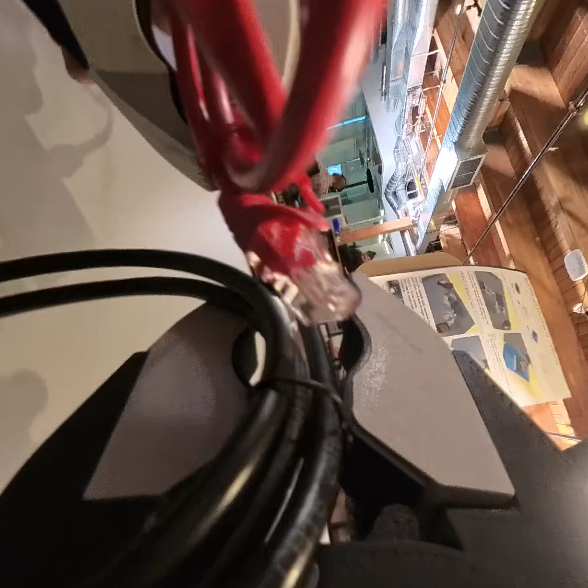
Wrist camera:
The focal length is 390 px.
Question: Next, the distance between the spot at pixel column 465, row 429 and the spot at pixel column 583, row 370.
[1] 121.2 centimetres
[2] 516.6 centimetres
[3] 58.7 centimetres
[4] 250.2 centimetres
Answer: [2] 516.6 centimetres

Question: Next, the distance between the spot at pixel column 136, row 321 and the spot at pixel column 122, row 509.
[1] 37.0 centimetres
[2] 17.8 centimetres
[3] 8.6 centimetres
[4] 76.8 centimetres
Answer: [2] 17.8 centimetres

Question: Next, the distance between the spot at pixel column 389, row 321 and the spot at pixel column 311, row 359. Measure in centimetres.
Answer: 2.8 centimetres

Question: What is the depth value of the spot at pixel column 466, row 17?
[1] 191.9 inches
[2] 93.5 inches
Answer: [1] 191.9 inches

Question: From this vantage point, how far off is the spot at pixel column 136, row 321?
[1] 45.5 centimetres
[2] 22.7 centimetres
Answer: [2] 22.7 centimetres

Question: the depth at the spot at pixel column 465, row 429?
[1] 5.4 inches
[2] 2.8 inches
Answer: [2] 2.8 inches

